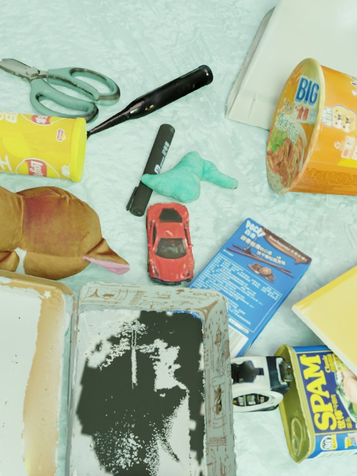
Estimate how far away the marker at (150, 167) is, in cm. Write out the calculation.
Opposite edges: (168, 124), (133, 215)
Physical span across the line of sight ≈ 11.4 cm
Apparent span = sqrt((168 - 133)^2 + (215 - 124)^2) = 97 px
Focal length ≈ 610 px
Distance from the camera = focal length * physical span / apparent span = 610 * 11.4 / 97 = 71.7 cm
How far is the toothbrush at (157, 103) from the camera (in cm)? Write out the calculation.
Opposite edges: (87, 134), (211, 71)
Physical span across the line of sight ≈ 17.3 cm
Apparent span = sqrt((211 - 87)^2 + (134 - 71)^2) = 139 px
Distance from the camera = focal length * physical span / apparent span = 610 * 17.3 / 139 = 75.9 cm
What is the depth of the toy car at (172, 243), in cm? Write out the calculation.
Opposite edges: (168, 202), (171, 285)
Physical span across the line of sight ≈ 8.8 cm
Apparent span = sqrt((171 - 168)^2 + (285 - 202)^2) = 83 px
Distance from the camera = focal length * physical span / apparent span = 610 * 8.8 / 83 = 64.7 cm
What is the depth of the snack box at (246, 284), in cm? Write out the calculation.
Opposite edges: (306, 254), (230, 355)
Physical span across the line of sight ≈ 12.9 cm
Apparent span = sqrt((306 - 230)^2 + (355 - 254)^2) = 126 px
Distance from the camera = focal length * physical span / apparent span = 610 * 12.9 / 126 = 62.5 cm
